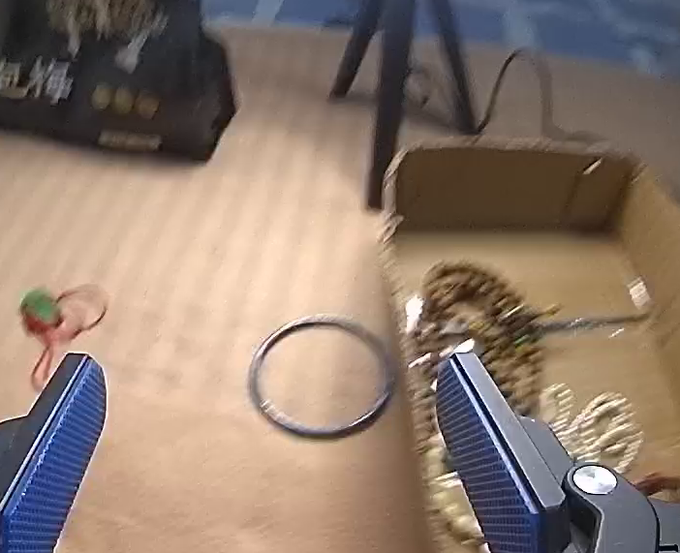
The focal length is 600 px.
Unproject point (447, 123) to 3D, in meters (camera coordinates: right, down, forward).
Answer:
(0.086, -0.118, 0.453)

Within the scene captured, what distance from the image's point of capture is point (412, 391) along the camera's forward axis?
0.227m

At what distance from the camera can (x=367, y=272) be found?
1.143 feet

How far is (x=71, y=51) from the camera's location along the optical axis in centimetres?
36.6

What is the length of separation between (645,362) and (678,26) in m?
0.604

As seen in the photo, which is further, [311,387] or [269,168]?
[269,168]

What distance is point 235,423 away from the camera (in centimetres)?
27.8

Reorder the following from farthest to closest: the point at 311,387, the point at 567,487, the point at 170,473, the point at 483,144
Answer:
the point at 483,144 > the point at 311,387 > the point at 170,473 > the point at 567,487

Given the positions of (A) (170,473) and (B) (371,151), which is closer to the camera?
(A) (170,473)

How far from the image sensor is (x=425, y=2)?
24.75 inches

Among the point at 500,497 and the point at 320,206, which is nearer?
the point at 500,497

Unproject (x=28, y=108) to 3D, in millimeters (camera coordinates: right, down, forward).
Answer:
(-234, -123, 393)

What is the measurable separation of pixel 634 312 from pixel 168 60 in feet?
1.085

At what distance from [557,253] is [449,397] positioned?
0.275m

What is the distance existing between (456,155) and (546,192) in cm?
6.9

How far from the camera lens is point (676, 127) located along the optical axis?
18.87 inches

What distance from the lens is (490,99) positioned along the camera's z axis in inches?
18.85

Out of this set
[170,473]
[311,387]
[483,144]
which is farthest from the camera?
[483,144]

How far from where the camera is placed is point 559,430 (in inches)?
10.88

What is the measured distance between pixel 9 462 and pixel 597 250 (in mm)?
358

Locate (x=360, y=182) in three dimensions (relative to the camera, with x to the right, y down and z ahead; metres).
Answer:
(0.014, -0.064, 0.402)

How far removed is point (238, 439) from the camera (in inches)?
10.76

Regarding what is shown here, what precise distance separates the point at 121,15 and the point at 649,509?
0.386 m
